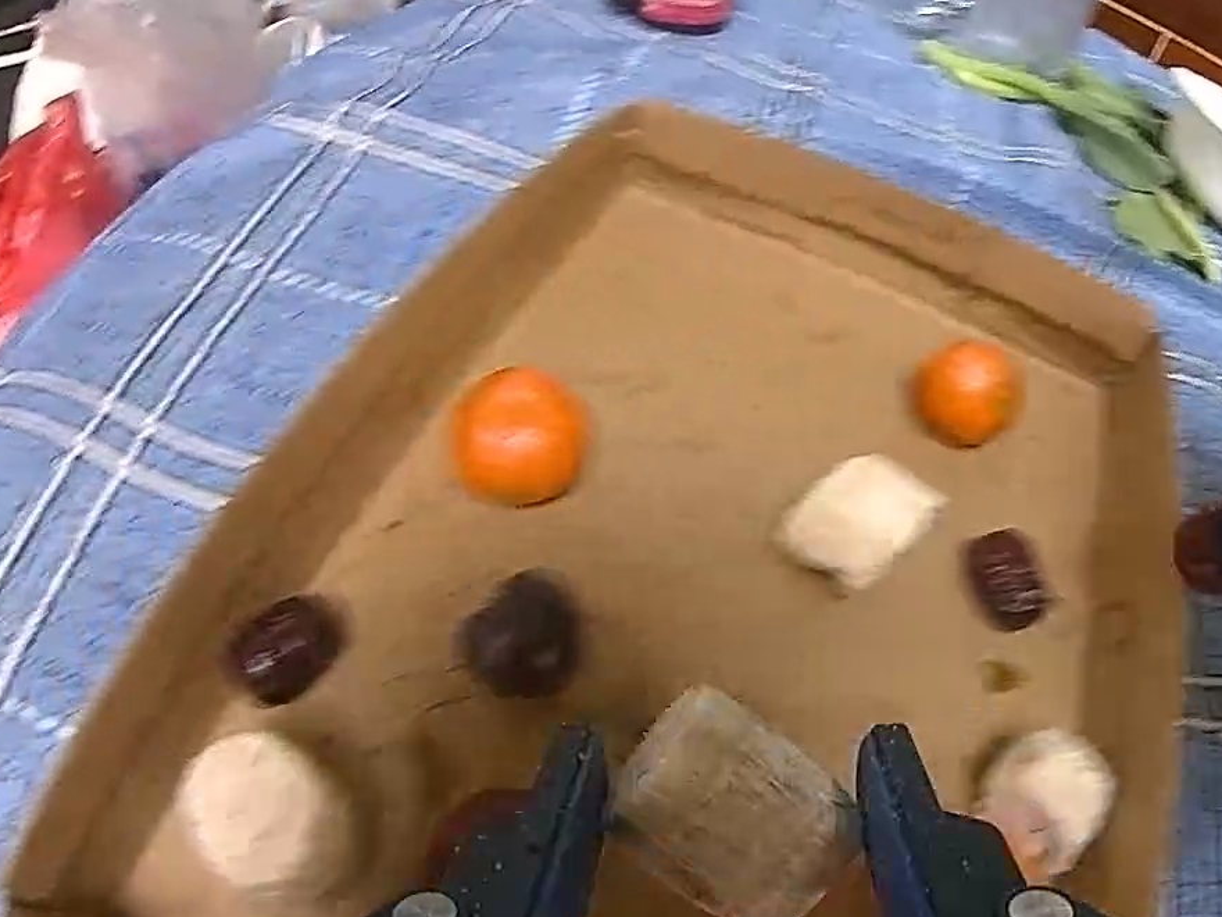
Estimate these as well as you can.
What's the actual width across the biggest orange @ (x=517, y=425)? 3.2 centimetres
